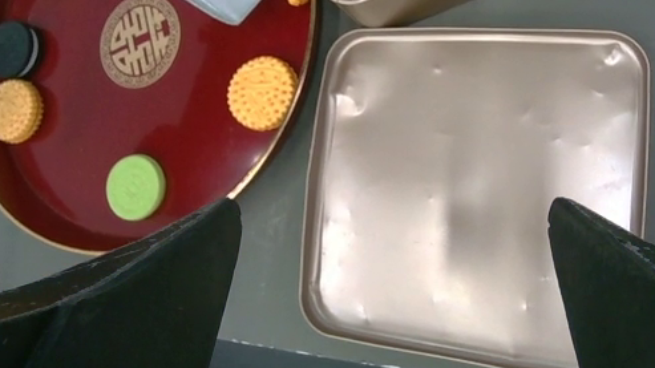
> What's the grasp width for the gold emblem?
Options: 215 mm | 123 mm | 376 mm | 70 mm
70 mm
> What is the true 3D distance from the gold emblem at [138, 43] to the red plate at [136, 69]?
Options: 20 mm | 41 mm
20 mm
